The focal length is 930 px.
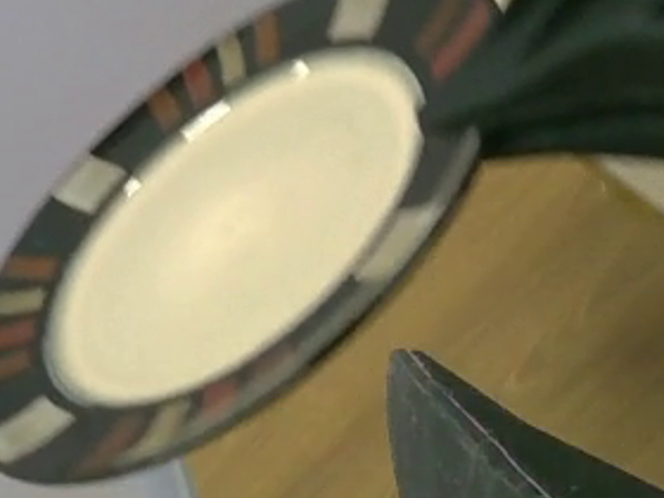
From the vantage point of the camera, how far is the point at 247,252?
0.32 m

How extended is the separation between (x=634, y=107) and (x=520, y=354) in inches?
15.86

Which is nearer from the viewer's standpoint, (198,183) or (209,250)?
(209,250)

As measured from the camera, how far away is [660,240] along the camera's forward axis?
0.57 meters

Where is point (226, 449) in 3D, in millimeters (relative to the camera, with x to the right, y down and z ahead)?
(-86, 160, 740)

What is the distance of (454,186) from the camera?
0.24 m

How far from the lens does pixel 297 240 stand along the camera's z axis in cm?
30.2

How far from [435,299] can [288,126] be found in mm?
344

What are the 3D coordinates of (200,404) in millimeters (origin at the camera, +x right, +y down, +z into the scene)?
(-37, 43, 254)

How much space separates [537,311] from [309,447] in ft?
0.63

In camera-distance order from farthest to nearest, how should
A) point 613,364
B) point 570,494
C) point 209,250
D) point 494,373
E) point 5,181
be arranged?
point 5,181 > point 494,373 > point 613,364 > point 209,250 > point 570,494

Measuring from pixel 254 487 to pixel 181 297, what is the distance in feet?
1.33

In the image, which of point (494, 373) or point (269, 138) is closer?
point (269, 138)

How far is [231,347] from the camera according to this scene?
282 mm

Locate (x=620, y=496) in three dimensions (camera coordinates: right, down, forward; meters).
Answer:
(0.026, 0.023, 0.089)

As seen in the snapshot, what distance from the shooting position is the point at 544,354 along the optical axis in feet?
1.92

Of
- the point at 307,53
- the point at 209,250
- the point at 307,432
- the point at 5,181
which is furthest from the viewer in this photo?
the point at 5,181

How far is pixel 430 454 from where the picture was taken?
4.89 inches

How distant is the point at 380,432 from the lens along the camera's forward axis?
641 millimetres

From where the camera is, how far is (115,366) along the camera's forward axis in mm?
308

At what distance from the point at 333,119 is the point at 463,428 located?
0.23m

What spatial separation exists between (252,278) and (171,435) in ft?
0.24
